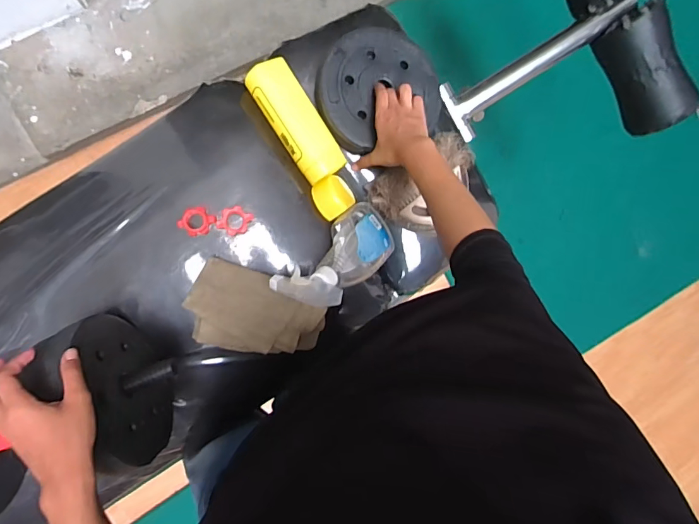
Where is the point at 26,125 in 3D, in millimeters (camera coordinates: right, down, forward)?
(-838, -353, 1061)

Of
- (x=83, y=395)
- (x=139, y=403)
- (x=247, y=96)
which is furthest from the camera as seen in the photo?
(x=247, y=96)

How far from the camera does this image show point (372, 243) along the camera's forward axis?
0.63m

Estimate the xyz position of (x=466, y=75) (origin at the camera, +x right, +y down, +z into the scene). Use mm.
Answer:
(356, -569, 1295)

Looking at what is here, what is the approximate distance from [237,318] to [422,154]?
336 mm

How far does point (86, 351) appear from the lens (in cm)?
46.9

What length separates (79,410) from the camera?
15.40 inches

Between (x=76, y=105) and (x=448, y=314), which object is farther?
(x=76, y=105)

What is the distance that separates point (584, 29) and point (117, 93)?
3.668ft

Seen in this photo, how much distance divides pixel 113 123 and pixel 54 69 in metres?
0.18

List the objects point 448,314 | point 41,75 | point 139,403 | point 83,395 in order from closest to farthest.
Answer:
point 448,314 → point 83,395 → point 139,403 → point 41,75

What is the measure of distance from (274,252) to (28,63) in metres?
0.86

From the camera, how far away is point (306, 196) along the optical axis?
0.65m

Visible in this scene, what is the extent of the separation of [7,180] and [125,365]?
0.93 meters

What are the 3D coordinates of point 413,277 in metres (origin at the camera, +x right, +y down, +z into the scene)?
(0.111, 0.027, 0.732)

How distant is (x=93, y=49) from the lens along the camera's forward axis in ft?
3.55

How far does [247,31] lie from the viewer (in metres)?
1.18

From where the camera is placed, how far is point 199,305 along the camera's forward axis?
22.73 inches

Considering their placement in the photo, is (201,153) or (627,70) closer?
(201,153)

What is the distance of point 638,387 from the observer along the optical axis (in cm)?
150.1

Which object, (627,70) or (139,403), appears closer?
(139,403)

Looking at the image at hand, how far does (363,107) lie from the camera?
62.7cm

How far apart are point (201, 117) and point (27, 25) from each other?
0.79 m
